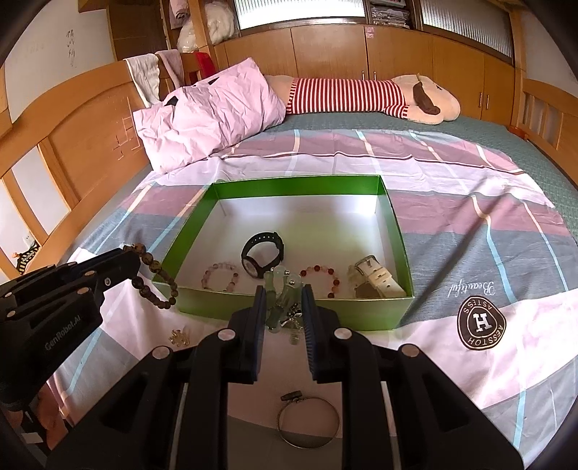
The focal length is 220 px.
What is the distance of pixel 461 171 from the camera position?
0.42 meters

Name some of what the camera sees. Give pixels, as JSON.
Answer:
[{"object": "dangling metal chain", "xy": [292, 312]}, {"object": "dark bead bracelet", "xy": [155, 275]}]

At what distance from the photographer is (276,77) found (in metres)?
0.86

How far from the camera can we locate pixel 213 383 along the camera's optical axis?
53 millimetres

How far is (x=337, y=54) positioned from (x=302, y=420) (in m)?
1.34

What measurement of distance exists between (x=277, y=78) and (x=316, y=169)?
0.70 meters

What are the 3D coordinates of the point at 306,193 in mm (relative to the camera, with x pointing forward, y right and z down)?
(347, 33, -66)

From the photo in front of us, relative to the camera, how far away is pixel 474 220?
29.8 cm

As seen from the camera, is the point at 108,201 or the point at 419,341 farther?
the point at 108,201

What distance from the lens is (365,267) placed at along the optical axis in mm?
213

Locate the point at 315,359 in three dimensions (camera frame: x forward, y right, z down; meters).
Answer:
(0.069, 0.011, 0.044)

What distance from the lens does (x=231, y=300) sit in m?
0.21

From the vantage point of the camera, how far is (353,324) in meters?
0.21

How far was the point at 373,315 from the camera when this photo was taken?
0.625ft

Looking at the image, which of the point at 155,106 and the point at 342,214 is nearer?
the point at 342,214

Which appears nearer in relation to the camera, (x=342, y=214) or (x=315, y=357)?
(x=315, y=357)

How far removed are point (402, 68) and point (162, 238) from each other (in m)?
1.32

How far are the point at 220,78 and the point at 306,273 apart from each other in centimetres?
79.3
